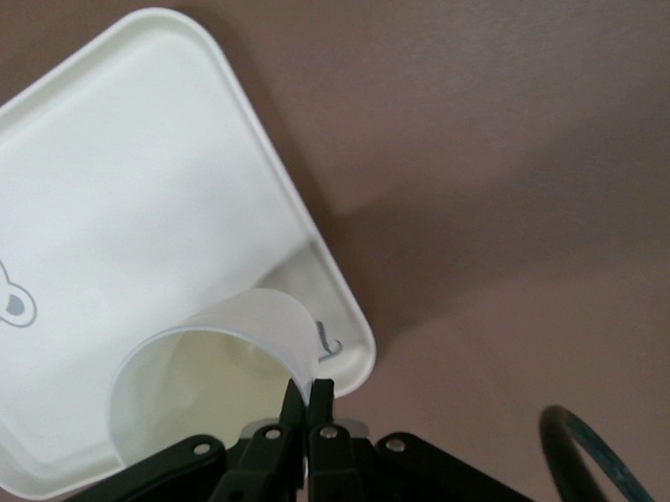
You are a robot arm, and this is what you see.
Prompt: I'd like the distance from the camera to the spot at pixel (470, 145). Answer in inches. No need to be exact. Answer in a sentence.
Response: Measured from the camera, the spot at pixel (470, 145) is 8 in away.

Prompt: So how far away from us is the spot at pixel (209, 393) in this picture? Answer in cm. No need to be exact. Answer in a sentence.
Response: The distance from the camera to the spot at pixel (209, 393) is 19 cm.

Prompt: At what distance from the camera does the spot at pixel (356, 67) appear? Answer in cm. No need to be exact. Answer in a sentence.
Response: The camera sees the spot at pixel (356, 67) at a depth of 19 cm.

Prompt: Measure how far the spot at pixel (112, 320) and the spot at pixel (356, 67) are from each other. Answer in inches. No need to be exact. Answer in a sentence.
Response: The Euclidean distance from the spot at pixel (112, 320) to the spot at pixel (356, 67) measures 8 in.

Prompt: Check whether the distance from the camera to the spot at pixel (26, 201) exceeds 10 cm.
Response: yes

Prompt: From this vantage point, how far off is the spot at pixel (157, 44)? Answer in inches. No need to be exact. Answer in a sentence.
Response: The estimated depth of the spot at pixel (157, 44) from the camera is 8 in.

